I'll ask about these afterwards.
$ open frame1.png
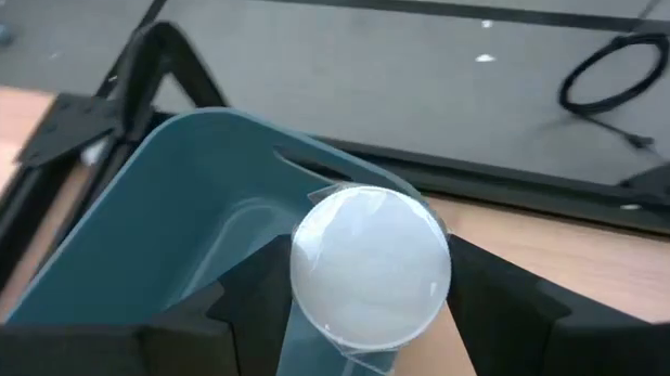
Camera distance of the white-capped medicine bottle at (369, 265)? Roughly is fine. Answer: approximately 10 cm
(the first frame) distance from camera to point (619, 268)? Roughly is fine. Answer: approximately 19 cm
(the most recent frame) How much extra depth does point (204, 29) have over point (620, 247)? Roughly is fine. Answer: approximately 128 cm
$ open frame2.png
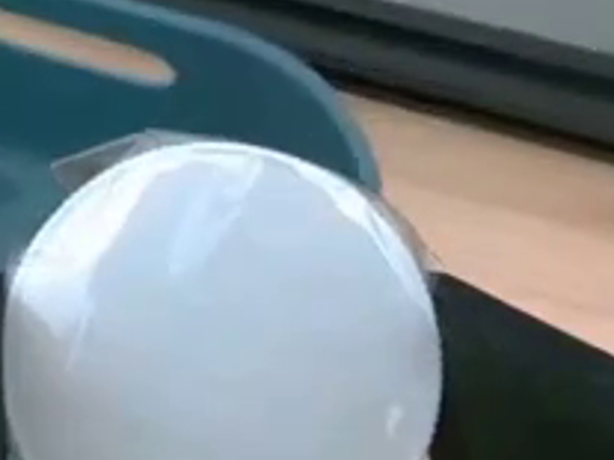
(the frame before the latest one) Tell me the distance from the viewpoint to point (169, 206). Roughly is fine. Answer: approximately 19 cm
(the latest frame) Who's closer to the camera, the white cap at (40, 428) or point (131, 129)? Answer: the white cap at (40, 428)
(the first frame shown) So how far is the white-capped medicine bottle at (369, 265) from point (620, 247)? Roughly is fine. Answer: approximately 18 cm
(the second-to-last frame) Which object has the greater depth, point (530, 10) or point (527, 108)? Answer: point (530, 10)
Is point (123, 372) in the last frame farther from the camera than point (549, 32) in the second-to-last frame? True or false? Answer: false
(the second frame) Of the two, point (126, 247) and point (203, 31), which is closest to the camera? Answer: point (126, 247)
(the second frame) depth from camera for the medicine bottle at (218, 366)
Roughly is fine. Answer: approximately 10 cm
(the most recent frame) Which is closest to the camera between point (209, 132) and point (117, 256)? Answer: point (117, 256)
